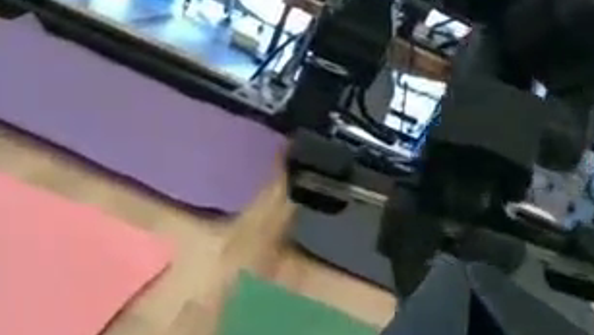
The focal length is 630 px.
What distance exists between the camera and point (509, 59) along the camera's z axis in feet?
1.03

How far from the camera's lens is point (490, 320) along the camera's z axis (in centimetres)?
8.0

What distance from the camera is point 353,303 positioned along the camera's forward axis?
1.436ft

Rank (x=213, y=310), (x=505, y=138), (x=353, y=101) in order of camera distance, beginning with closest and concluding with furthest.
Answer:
(x=505, y=138), (x=213, y=310), (x=353, y=101)

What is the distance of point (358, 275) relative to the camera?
0.48 meters

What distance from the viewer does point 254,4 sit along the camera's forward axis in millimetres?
4094

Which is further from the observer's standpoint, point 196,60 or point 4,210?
point 196,60

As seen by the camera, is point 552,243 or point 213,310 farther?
point 213,310

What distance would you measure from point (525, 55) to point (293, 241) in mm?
250

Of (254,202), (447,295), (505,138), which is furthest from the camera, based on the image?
(254,202)

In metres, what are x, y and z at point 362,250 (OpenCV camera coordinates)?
(0.056, 0.069, 0.519)

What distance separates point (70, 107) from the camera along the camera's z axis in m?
0.56

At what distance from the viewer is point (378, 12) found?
62.9cm

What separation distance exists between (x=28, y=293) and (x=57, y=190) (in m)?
0.11

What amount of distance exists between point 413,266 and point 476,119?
80mm

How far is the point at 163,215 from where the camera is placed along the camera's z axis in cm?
45.5

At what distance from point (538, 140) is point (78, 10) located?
0.65 metres

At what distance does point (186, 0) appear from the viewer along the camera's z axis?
4326mm

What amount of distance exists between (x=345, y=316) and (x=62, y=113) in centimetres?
28.5

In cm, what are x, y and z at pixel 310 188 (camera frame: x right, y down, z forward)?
(0.8, 1.1, 32.9)

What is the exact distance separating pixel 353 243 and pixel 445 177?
231 millimetres

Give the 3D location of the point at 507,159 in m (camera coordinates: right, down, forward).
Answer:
(0.092, -0.004, 0.263)

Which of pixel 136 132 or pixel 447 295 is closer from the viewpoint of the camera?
pixel 447 295
